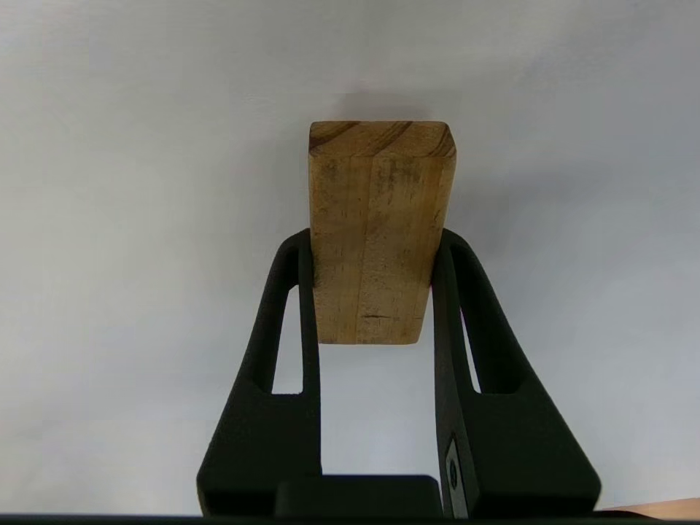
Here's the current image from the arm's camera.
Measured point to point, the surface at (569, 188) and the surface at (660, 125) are 3.2cm apart.
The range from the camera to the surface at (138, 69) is 14.0cm.
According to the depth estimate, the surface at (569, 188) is 16.7cm from the camera.
